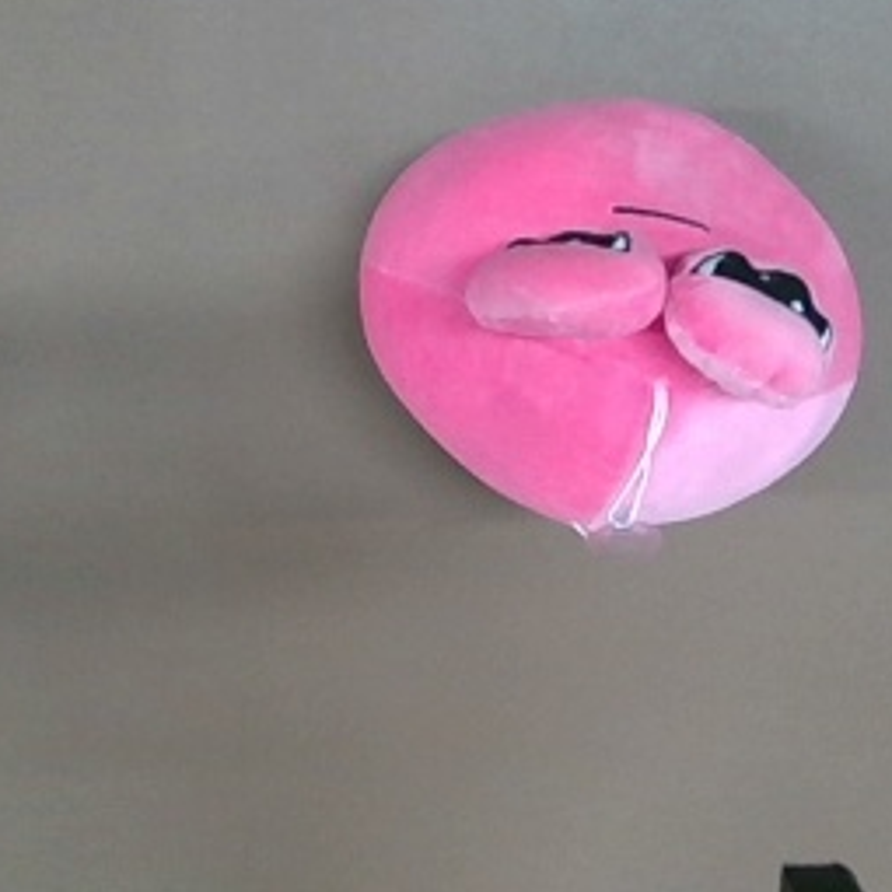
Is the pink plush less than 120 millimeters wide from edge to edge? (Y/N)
N
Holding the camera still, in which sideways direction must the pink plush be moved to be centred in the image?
left
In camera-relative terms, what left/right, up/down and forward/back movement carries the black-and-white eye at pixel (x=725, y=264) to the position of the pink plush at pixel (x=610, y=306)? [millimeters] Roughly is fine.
left 39, then down 15, then back 23
